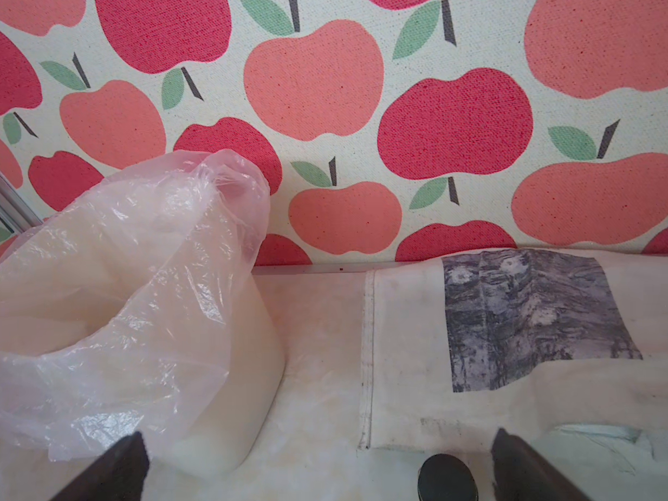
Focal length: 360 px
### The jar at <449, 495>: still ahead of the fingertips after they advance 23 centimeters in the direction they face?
Nope

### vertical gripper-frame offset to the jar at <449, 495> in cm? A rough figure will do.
Down by 19 centimeters

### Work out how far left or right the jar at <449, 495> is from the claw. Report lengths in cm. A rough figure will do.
Right by 10 centimeters

